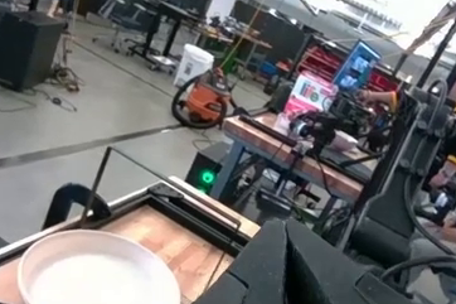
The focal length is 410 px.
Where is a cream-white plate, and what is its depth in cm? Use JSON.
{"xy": [92, 276], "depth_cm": 50.5}
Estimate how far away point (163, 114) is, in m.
4.37
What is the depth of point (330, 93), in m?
2.04
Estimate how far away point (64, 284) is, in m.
0.47
